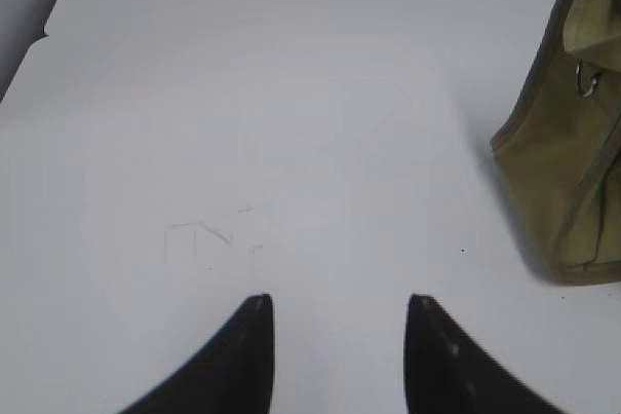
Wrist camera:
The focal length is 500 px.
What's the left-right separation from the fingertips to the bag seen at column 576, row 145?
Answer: 17.0 cm right.
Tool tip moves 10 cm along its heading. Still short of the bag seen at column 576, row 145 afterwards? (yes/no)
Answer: Yes.
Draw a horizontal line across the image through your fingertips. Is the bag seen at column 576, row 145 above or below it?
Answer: Above.
